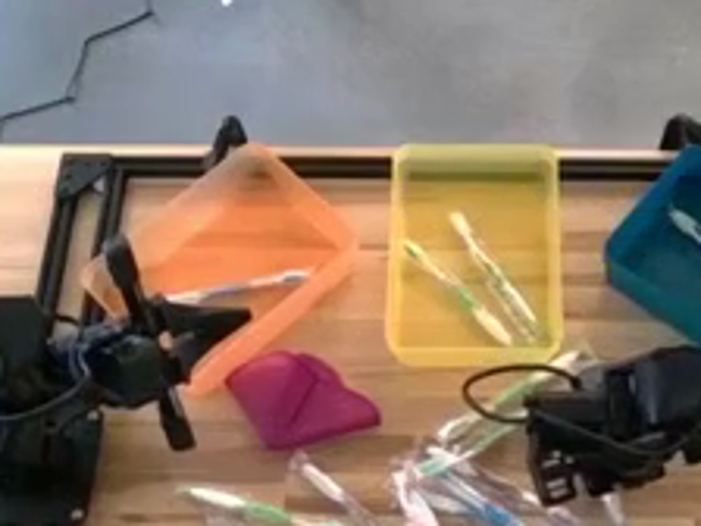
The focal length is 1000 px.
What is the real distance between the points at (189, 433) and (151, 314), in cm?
10.4
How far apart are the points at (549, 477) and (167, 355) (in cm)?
36.7
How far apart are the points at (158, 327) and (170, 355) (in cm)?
2.7
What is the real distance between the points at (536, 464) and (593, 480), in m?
0.059
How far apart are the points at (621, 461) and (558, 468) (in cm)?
6.7
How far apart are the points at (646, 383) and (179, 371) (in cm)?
38.4
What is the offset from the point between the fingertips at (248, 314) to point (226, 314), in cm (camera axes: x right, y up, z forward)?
-1.5, 0.0, -1.6
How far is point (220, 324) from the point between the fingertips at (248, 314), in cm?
2.8
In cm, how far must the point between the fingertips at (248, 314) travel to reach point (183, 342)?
6.0
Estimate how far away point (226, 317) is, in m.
0.843
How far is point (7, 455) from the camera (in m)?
0.905
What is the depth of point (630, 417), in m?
0.839
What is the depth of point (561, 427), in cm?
84.9
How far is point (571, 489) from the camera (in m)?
0.943
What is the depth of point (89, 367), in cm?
79.2
